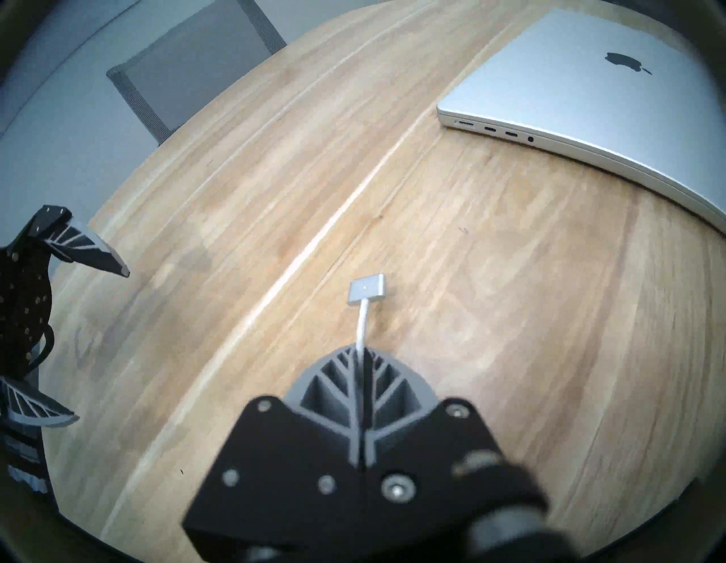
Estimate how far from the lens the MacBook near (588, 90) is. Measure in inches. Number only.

6.0

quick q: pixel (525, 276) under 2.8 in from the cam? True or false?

false

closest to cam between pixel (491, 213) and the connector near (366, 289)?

connector near (366, 289)

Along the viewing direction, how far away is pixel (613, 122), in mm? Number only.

133

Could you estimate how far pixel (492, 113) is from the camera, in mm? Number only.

168

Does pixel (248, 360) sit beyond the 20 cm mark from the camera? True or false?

false

